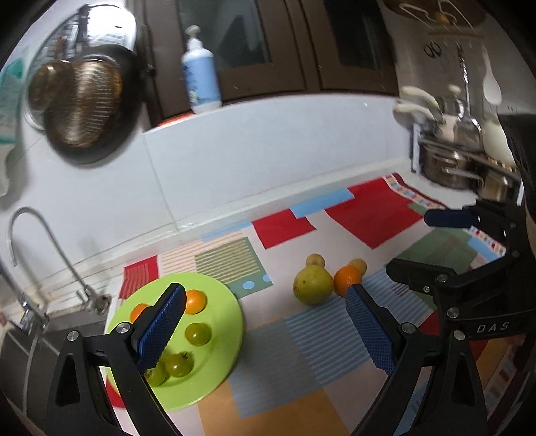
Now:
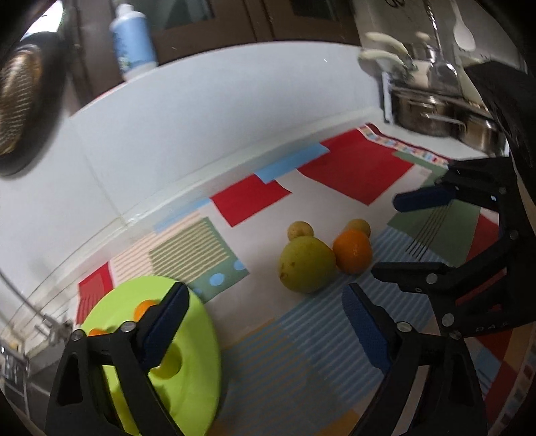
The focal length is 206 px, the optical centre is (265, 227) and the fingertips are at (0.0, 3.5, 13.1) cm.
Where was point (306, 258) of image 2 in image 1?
[314, 280]
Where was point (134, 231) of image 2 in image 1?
[184, 236]
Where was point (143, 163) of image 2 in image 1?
[201, 184]
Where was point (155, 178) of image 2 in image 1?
[209, 198]
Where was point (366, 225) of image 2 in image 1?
[364, 265]
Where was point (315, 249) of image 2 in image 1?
[320, 275]
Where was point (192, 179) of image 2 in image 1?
[239, 204]
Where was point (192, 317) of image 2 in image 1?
[227, 307]
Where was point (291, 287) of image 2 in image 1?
[300, 298]
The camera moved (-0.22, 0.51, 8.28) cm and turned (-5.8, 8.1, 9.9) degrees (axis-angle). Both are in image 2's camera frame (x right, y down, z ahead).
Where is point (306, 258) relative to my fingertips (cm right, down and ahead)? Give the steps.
Same point in image 1: (314, 280)
Lens distortion: too large to triangulate
Estimated depth ≈ 15.8 cm
Right of the camera = (x − centre x) × depth / focal length = (306 − 265) × 15.8 / 206 = 3.1 cm
Down from the camera = (y − centre y) × depth / focal length = (258 − 227) × 15.8 / 206 = 2.4 cm
Offset = (right, down, depth) − fingertips = (3.1, 2.4, 15.8) − (0.0, 3.5, 13.1) = (3.1, -1.1, 2.7) cm
Between the fingers? no
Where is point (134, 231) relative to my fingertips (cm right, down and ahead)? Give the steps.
Same point in image 1: (184, 236)
Lens distortion: too large to triangulate
Estimated depth ≈ 28.7 cm
Right of the camera ≈ -21.4 cm
Down from the camera ≈ 0.6 cm
Offset = (right, down, depth) − fingertips = (-21.4, 0.6, 28.7) − (0.0, 3.5, 13.1) = (-21.4, -2.9, 15.6) cm
Between the fingers? no
